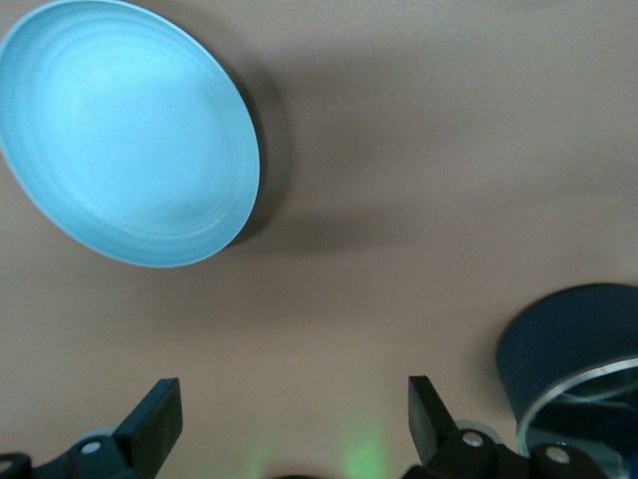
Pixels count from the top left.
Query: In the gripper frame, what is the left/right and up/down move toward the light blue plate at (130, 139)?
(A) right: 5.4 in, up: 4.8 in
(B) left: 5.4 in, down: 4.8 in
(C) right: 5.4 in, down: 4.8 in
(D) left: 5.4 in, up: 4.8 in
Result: (D)
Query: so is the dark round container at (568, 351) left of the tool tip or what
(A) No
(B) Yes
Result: (A)
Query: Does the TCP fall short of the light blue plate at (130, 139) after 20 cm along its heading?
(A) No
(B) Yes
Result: (A)
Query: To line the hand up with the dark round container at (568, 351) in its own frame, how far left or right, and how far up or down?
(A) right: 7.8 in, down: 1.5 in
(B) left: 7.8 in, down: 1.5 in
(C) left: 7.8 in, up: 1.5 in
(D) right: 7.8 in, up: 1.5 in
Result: (A)
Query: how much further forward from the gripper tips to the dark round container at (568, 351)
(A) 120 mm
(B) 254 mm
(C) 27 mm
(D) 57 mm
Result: (A)
